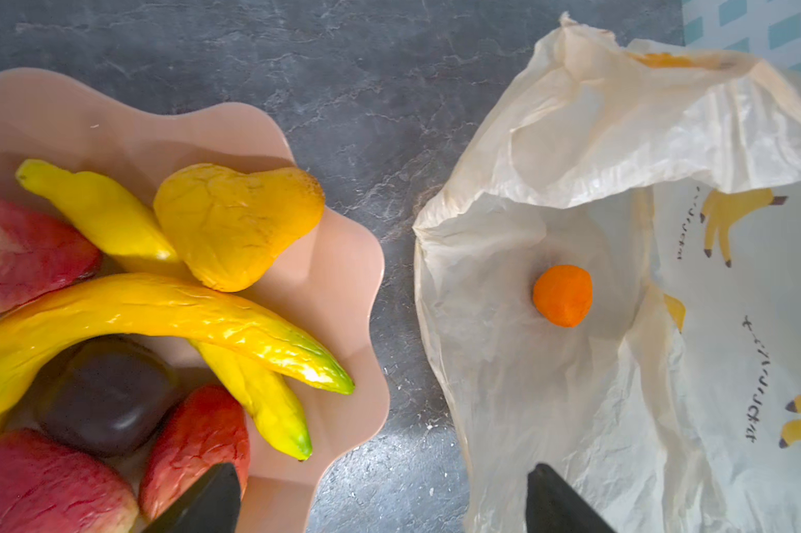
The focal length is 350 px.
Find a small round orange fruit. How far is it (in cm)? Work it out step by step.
Pixel: (564, 288)
Opposite edges: (562, 265), (562, 326)
Apparent span = 326 − 265 = 61 px
Actual span ≈ 5.9 cm
Depth = focal length × actual span / apparent span = 350 × 5.9 / 61 = 33.9 cm
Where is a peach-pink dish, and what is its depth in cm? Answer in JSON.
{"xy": [35, 113], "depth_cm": 15.6}
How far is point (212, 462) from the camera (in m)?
0.180
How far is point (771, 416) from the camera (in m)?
0.231
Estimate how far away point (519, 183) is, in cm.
16.7
